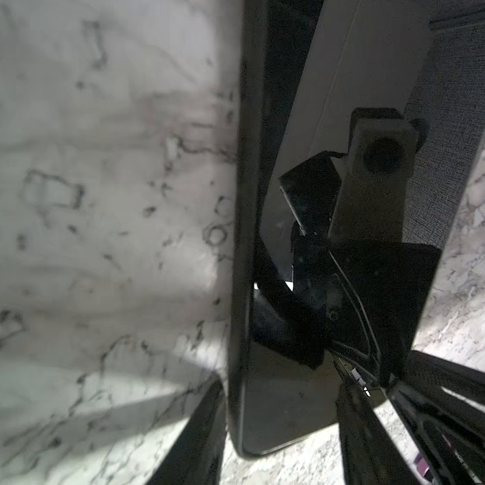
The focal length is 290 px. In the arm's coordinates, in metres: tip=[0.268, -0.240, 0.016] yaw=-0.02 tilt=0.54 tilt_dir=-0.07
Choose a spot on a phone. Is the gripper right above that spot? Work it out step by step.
Phone: pixel (284, 392)
Spot straight below the gripper: (267, 383)
Offset right in the image ≈ 0.007 m
Offset up in the image ≈ -0.009 m
Image right, in the arm's axes = (cos(yaw), sin(yaw)) = (cos(-0.02), sin(-0.02)) = (1.000, -0.020)
Image up, in the arm's axes = (-sin(yaw), cos(yaw)) = (0.020, 1.000)
Move = offset right × image right + offset up × image up = 0.007 × (1.000, -0.020) + (-0.009) × (0.020, 1.000) = (0.007, -0.009) m
New position = tip + move = (0.268, -0.240) + (0.007, -0.009) = (0.275, -0.249) m
Distance to move = √(0.007² + (-0.009)²) = 0.011 m
Lined up (within 0.02 m)? 0.011 < 0.02, so yes
